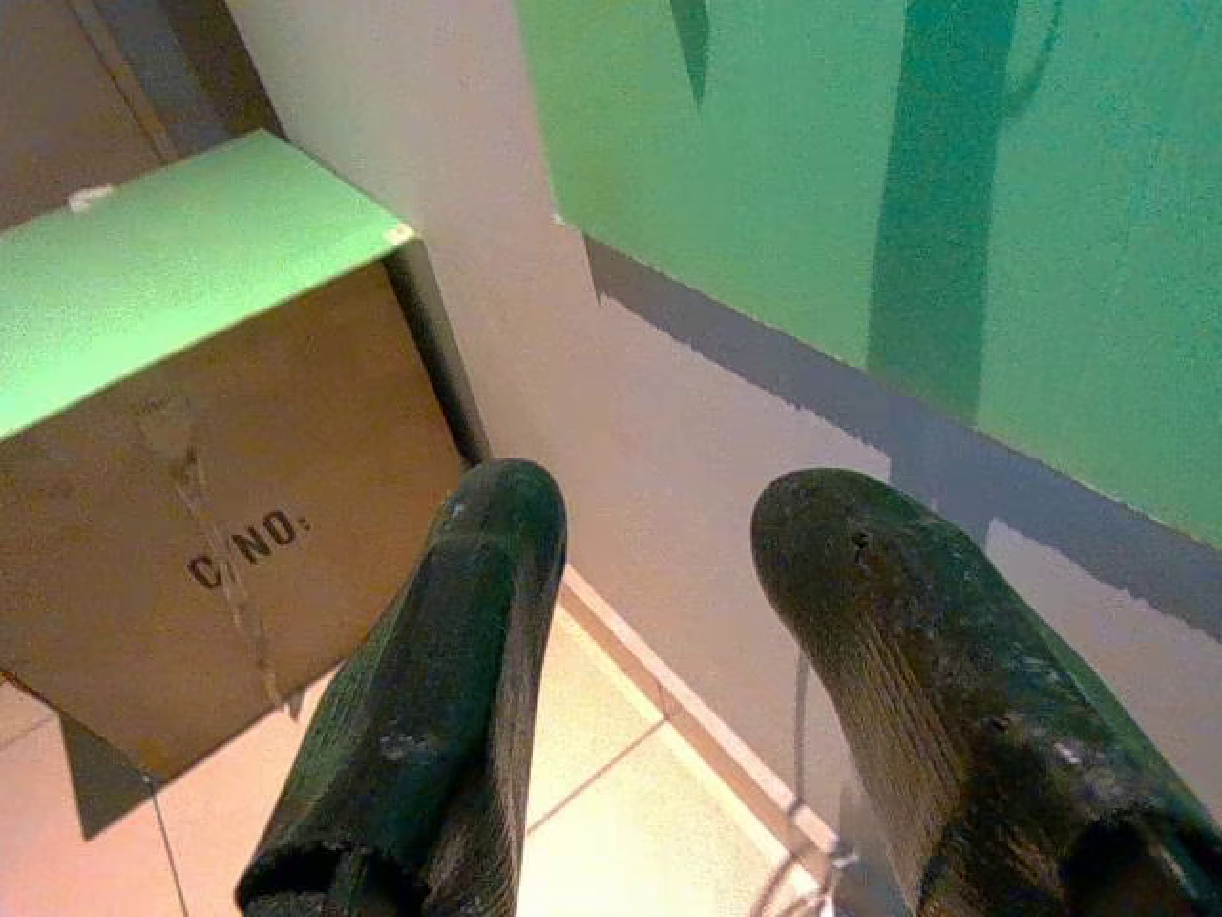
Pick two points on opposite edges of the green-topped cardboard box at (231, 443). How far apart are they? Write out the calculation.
True span ~ 72.8 cm
Edges: (231, 142), (231, 736)
Apparent span = 736 - 142 = 594 px
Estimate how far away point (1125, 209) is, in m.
0.18
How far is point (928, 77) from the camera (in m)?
0.21
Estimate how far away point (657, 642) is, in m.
0.77
